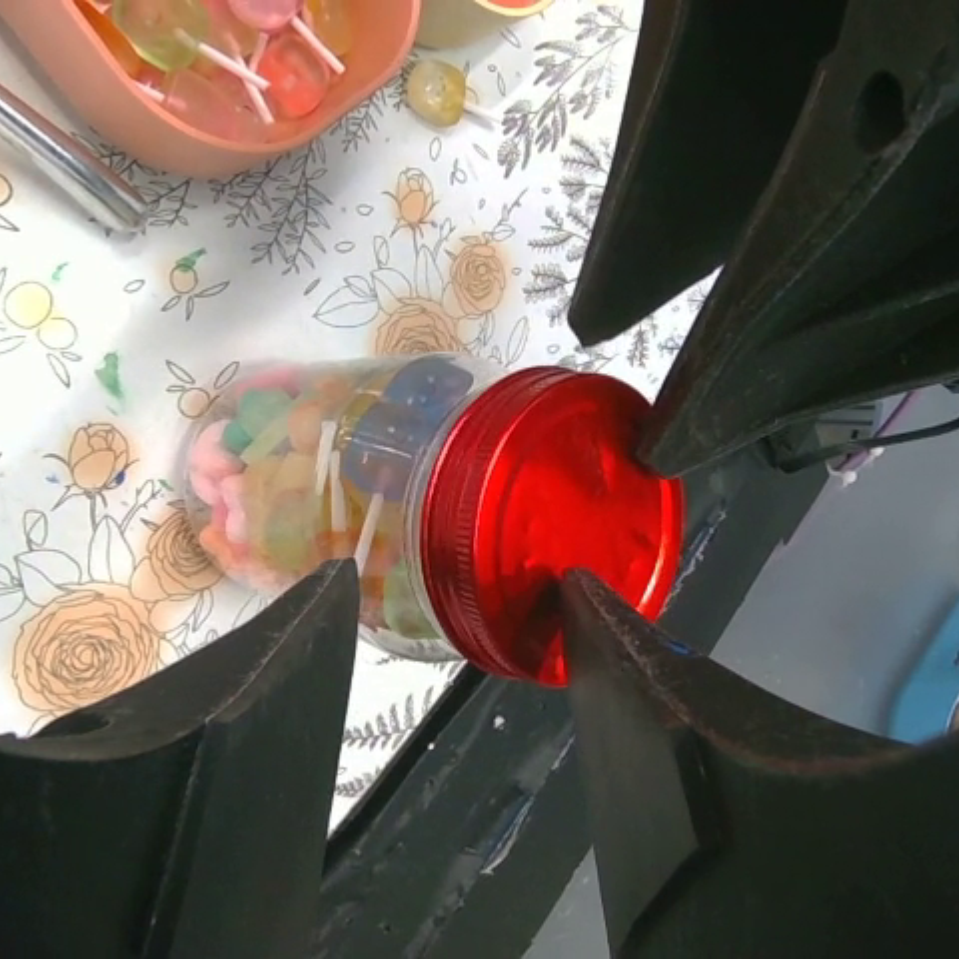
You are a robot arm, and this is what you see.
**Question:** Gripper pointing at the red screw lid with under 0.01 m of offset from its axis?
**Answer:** no

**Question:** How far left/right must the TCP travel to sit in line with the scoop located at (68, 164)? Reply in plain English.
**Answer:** Probably 0.097 m left.

